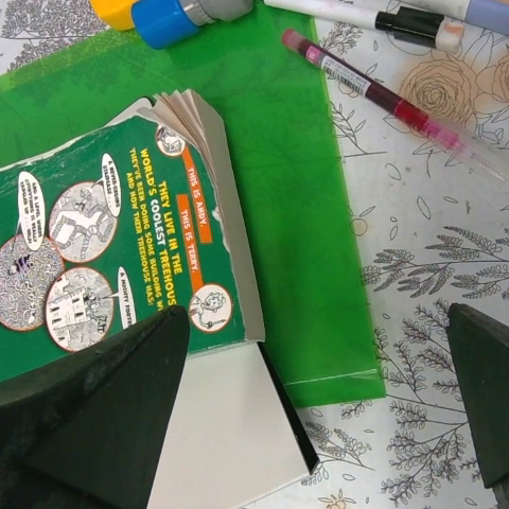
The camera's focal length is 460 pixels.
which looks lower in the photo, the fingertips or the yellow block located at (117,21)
The fingertips.
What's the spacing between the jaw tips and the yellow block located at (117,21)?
24.1 centimetres.
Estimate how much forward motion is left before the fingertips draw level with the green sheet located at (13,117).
19.5 centimetres.
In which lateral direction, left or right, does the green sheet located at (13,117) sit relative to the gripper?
Left.
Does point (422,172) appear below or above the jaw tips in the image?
Above.
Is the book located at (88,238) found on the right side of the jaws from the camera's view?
No.
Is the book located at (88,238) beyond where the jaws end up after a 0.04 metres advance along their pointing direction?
Yes.
